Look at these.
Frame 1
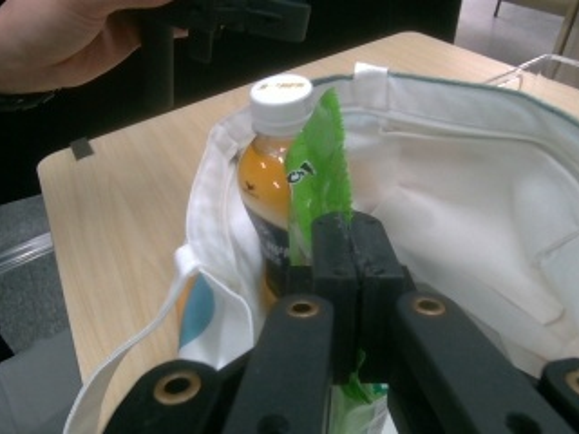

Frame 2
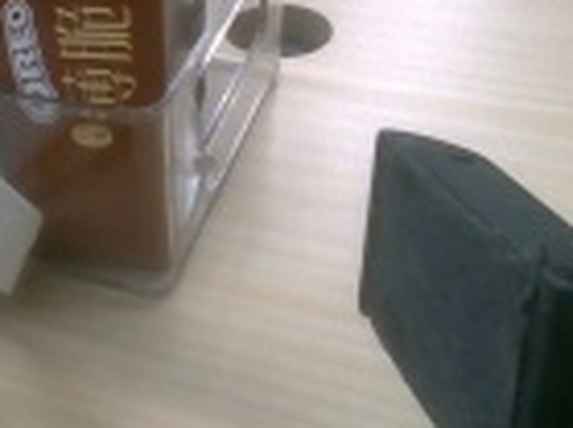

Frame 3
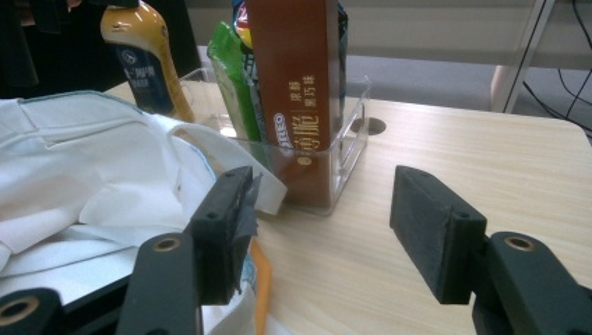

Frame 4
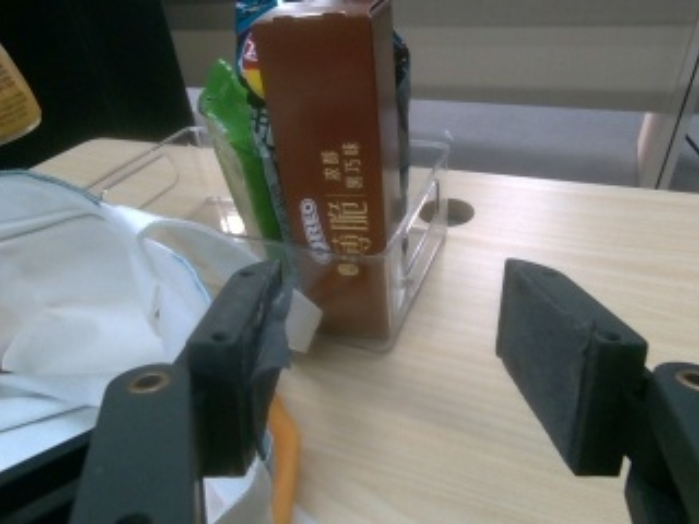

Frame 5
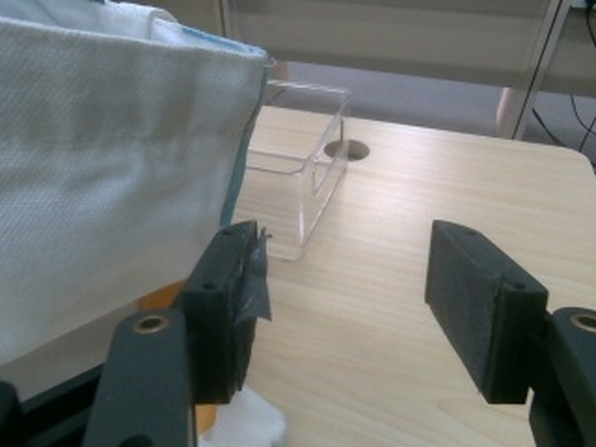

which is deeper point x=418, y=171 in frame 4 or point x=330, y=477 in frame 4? Point x=418, y=171 in frame 4.
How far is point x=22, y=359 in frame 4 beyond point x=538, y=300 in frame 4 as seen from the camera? 0.219m.
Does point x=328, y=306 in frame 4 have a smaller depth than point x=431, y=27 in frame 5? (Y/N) Y.
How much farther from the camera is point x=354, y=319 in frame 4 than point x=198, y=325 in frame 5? 0.223m.
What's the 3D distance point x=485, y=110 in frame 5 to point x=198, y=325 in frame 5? 2.262m.
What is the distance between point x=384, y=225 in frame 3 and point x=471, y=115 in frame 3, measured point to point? 0.248m.
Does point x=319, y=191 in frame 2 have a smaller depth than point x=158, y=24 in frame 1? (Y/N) N.
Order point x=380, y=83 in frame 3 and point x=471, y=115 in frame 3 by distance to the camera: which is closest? Point x=471, y=115 in frame 3.
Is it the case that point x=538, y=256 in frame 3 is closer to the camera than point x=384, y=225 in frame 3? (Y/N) Y.
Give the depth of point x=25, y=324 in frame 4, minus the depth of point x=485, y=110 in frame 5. -1.705m.
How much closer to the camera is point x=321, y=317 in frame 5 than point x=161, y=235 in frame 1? 0.090m.
